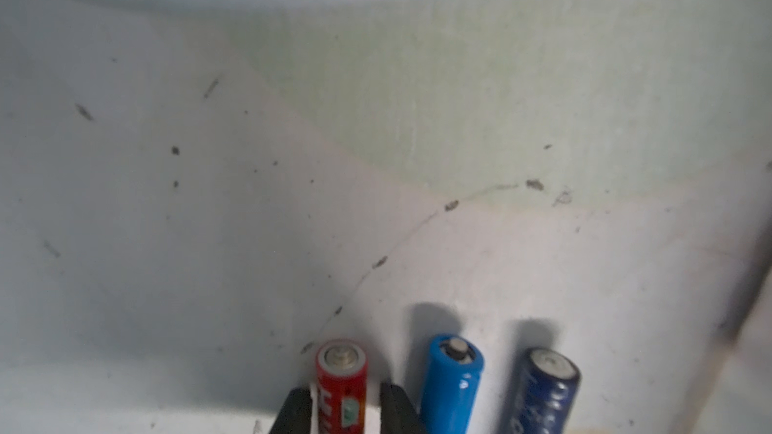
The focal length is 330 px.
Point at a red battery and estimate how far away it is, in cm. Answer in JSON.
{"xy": [341, 356], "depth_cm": 8.4}
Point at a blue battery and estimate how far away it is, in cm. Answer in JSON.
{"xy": [454, 358], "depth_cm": 8.5}
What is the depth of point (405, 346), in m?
0.09
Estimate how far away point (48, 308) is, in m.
0.08
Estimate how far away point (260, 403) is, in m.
0.10
